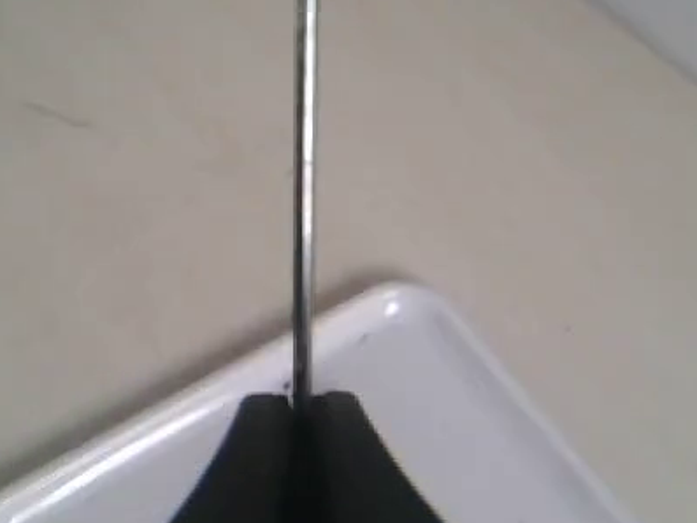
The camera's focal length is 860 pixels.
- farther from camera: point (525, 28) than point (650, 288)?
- yes
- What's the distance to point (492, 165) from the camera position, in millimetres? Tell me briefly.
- About 517 millimetres.
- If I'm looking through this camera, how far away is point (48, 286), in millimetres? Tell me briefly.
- 441 millimetres.
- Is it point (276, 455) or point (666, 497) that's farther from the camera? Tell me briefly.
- Point (666, 497), I'd say.
